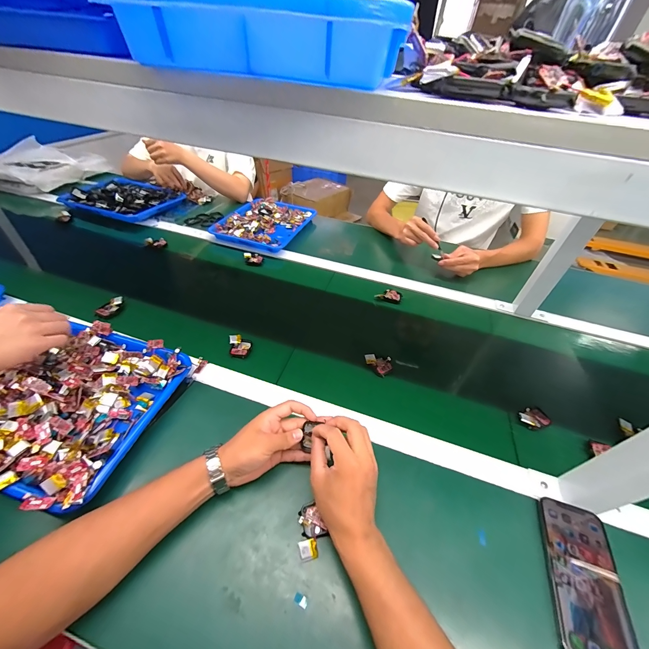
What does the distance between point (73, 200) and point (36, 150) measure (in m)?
0.36

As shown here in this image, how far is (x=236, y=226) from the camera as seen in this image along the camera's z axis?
858 mm

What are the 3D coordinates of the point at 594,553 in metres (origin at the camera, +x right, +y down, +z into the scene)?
(0.331, 0.280, 0.348)

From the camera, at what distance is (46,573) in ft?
0.86

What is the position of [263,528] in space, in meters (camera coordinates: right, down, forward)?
(-0.076, 0.254, 0.353)

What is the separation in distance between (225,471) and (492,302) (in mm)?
696

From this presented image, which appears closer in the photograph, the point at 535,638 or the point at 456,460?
the point at 535,638

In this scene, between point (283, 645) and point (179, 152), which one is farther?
point (179, 152)

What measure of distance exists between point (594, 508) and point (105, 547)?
57.7cm

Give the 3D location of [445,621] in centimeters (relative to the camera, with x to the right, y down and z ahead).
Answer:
(13.1, 32.1, 30.7)

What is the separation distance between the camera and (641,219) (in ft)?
0.67

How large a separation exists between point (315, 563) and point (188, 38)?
1.679 feet

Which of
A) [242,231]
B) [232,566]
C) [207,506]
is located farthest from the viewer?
[242,231]

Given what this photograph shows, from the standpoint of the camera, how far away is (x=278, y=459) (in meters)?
0.40

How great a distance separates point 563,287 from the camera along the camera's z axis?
4.277 ft

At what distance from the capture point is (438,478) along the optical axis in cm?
41.1

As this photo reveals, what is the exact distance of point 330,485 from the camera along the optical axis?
1.034 ft

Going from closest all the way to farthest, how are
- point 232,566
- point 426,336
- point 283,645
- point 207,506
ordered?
point 283,645 → point 232,566 → point 207,506 → point 426,336

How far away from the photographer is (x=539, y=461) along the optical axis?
436 millimetres

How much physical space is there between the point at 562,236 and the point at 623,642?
1.951 ft

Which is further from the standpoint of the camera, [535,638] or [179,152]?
[179,152]

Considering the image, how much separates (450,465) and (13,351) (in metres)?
0.62

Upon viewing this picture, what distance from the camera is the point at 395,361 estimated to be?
114.7 cm
